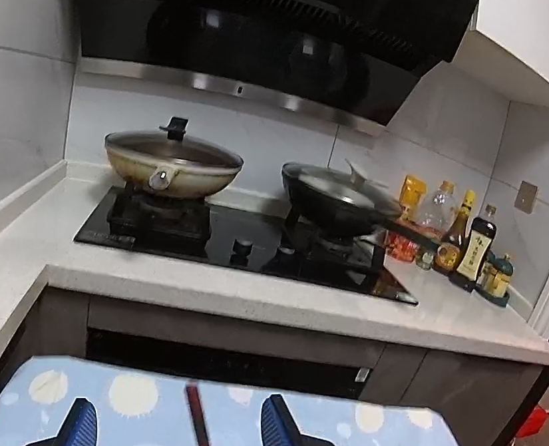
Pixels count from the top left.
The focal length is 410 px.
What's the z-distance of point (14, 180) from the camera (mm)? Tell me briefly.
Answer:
Measured from the camera, point (14, 180) is 725 mm away.
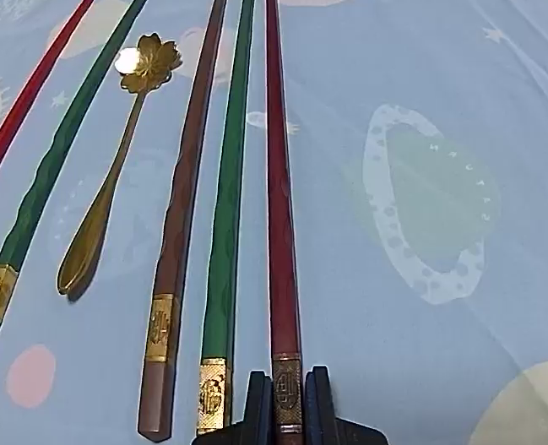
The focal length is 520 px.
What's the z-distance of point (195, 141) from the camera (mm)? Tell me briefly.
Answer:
Measured from the camera, point (195, 141) is 180 mm away.
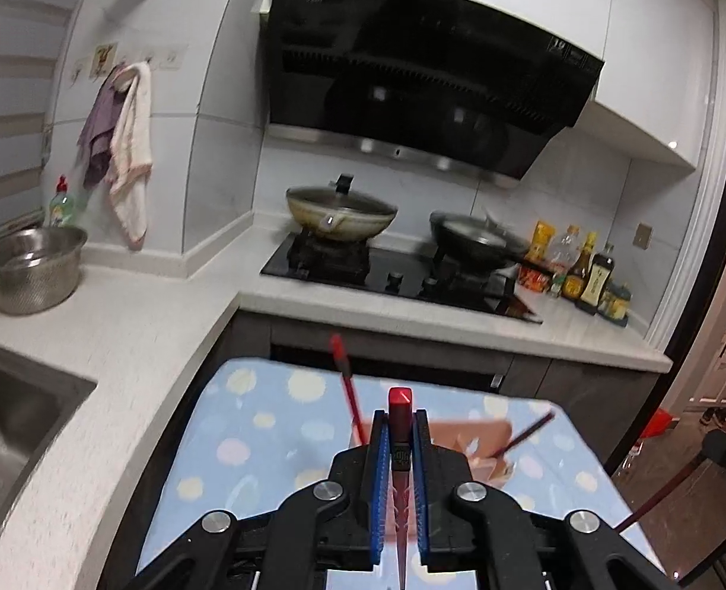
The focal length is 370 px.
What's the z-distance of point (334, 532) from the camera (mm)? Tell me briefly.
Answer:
Measured from the camera, point (334, 532) is 66 mm away.
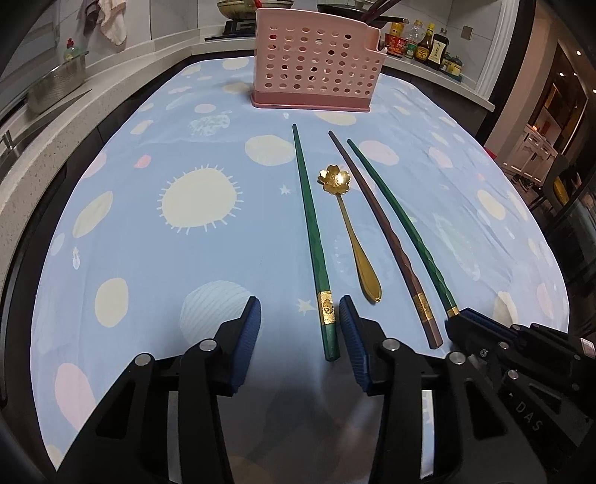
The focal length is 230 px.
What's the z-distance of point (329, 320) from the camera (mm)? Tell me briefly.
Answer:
Measured from the camera, point (329, 320) is 122 mm away.
